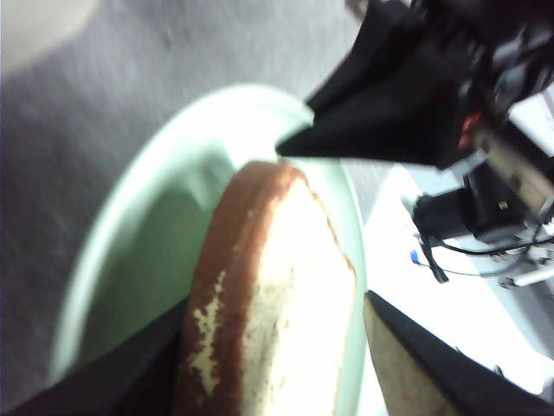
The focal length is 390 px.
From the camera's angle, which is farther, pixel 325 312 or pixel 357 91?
pixel 357 91

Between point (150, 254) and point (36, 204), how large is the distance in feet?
0.446

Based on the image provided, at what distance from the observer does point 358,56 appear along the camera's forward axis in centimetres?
19.9

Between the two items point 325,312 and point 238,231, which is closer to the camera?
point 238,231

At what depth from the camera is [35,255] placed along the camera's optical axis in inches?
8.59

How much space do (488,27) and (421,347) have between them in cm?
14.3

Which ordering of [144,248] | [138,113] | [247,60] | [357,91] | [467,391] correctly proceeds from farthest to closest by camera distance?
[247,60] > [138,113] > [357,91] > [144,248] > [467,391]

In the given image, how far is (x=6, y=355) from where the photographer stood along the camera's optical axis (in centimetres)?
19.9

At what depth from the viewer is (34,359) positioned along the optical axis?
0.207 m

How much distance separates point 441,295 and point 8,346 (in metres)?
0.459

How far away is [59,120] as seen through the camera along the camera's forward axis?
24.3 centimetres

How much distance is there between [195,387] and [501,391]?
6.2 cm

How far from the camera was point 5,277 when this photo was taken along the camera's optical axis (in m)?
0.206

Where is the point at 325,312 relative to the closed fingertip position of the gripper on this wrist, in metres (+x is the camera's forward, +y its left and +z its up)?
(0.005, -0.013, -0.004)

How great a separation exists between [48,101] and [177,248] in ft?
0.533

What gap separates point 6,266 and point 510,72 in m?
0.261

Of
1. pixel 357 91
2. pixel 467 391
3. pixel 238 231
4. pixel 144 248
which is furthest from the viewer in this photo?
pixel 357 91

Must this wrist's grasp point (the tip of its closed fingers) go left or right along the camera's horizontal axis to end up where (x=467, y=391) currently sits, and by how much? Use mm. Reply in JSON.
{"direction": "right", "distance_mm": 32}

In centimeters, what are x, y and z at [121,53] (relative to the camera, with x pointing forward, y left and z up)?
(28.5, 11.7, 11.2)

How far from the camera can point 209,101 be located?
146 millimetres

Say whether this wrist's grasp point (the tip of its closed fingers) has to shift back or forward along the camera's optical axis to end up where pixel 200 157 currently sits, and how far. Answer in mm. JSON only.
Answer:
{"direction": "forward", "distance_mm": 28}

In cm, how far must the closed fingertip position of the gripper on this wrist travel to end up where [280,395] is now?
2.8

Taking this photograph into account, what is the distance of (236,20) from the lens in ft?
1.242

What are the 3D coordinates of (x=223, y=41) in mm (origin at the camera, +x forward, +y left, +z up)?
(360, 54, 152)

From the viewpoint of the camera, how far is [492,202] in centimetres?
42.2

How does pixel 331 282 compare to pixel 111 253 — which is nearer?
pixel 111 253

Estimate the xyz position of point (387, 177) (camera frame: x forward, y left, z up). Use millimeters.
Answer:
(499, -132, 40)
